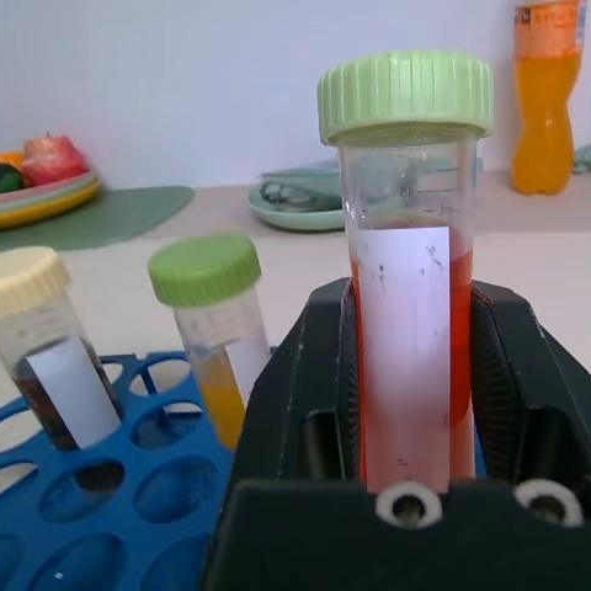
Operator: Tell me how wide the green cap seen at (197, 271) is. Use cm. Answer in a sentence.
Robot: The true width of the green cap seen at (197, 271) is 3.4 cm.
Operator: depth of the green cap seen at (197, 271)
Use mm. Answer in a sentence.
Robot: Along the camera's viewing axis, the green cap seen at (197, 271) is 149 mm out.
